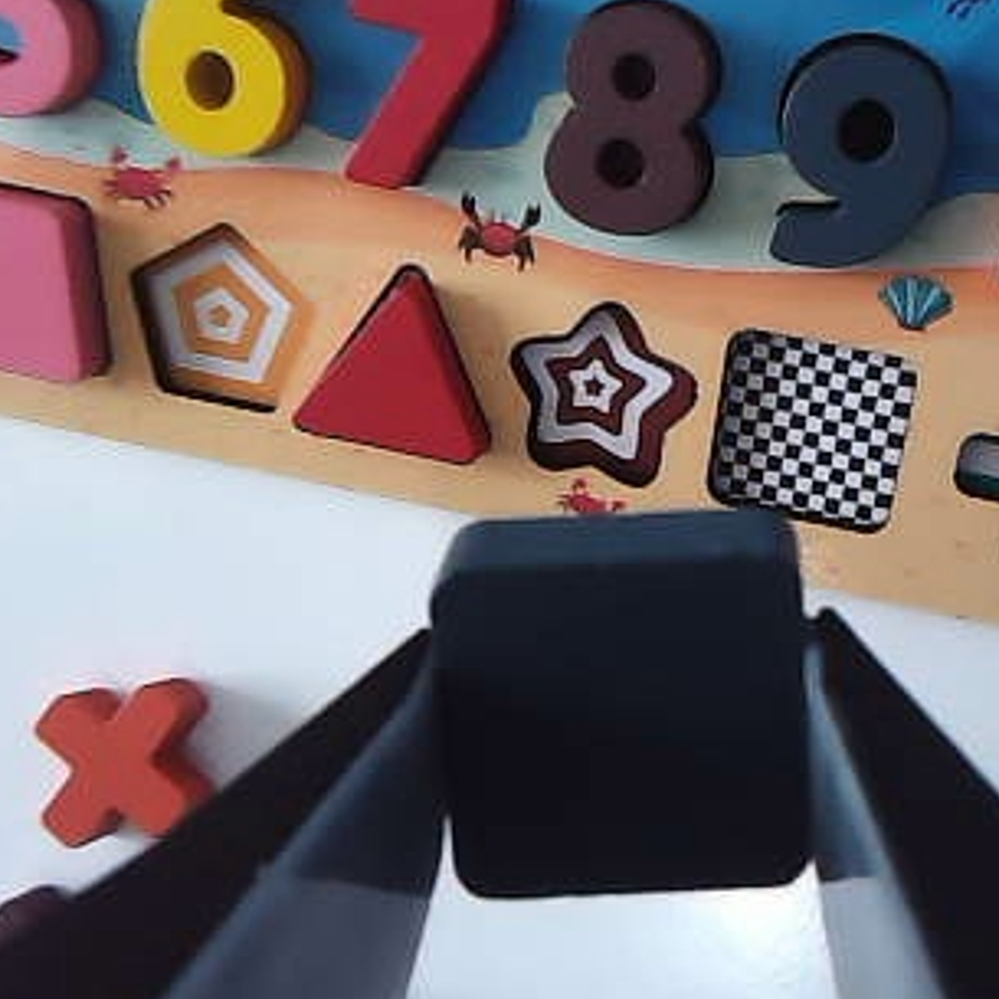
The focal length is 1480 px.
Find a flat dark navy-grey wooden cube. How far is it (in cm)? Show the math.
Location: (623, 702)
Edges: (615, 517), (632, 893)
Size in pixels = √((632 - 615)² + (893 - 517)²) = 376 px
Real size ≈ 2.9 cm
Depth = focal length × real size / size in pixels = 1480 × 2.9 / 376 = 11.4 cm
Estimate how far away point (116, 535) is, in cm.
29.2
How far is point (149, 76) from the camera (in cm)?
26.3
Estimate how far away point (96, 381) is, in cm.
28.8
